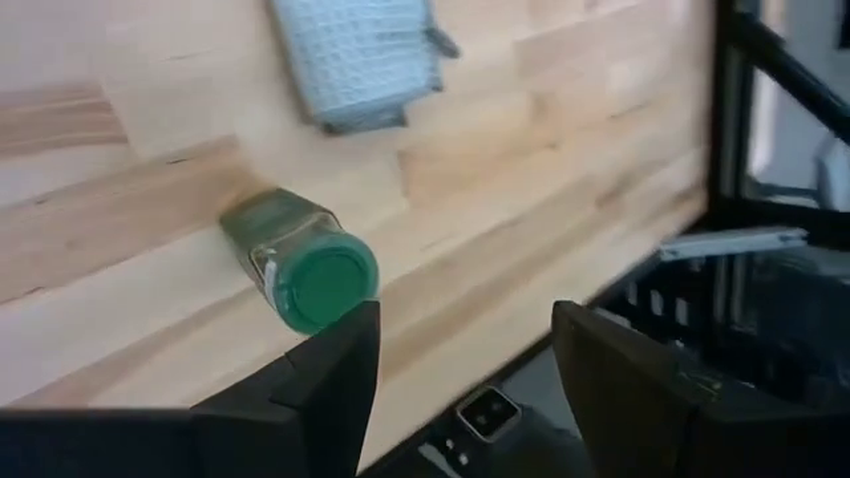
Query: Side offset from my fingertips to the green-lidded jar at (311, 266)?
Result: 5.6 centimeters to the left
Query: Does the TCP fall short of the green-lidded jar at (311, 266) after 9 centimeters along its heading? Reply YES or NO.
Result: NO
